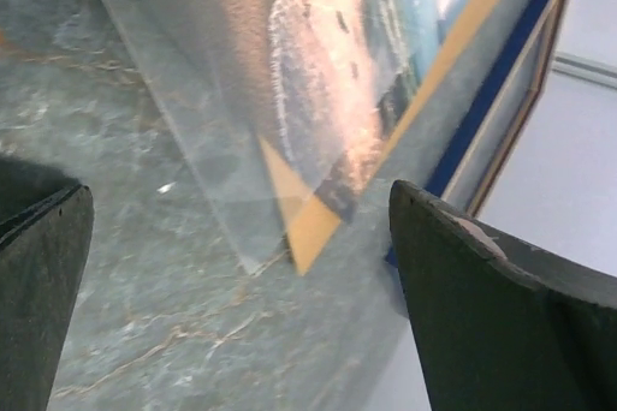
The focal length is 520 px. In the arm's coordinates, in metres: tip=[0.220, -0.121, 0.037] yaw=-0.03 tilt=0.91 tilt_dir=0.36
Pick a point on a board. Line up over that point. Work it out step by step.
Board: pixel (310, 234)
Going straight down, the gripper lands at: (152, 150)
Error right in the picture ≈ 0.101 m
Error up in the picture ≈ -0.112 m
Picture right, in the arm's axes = (cos(yaw), sin(yaw)) = (cos(-0.03), sin(-0.03)) = (1.000, -0.030)
Picture up, in the arm's axes = (-sin(yaw), cos(yaw)) = (0.030, 1.000)
Move = error right × picture right + error up × picture up = 0.101 × (1.000, -0.030) + (-0.112) × (0.030, 1.000) = (0.098, -0.115) m
New position = tip + move = (0.220, -0.121) + (0.098, -0.115) = (0.318, -0.236) m
Length of the move = √(0.098² + (-0.115)²) = 0.151 m
Lined up to begin with (within 0.02 m)? 0.151 ≥ 0.02, so no
